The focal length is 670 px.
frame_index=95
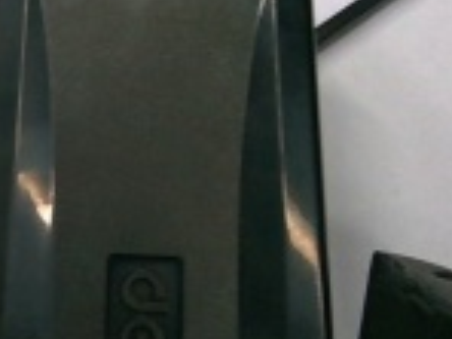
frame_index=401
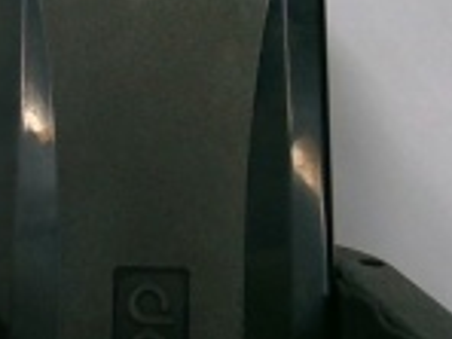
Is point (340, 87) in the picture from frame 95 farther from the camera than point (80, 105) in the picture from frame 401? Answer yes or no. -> yes
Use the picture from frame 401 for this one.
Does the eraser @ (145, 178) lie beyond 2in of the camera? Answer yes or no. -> yes
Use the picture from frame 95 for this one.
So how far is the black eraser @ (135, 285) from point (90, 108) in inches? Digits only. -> 0.9
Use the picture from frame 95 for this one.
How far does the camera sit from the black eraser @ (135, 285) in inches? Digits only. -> 3.0
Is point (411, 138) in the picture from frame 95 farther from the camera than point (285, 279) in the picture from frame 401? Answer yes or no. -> yes
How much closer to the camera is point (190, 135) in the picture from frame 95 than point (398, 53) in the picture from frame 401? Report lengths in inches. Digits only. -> 2.6
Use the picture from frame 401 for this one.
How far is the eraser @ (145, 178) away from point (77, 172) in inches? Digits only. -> 0.3
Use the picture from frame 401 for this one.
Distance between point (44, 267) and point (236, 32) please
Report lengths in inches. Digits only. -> 1.5
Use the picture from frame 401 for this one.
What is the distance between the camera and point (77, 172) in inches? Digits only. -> 3.1
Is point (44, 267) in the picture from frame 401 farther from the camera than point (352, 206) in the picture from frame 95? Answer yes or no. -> no
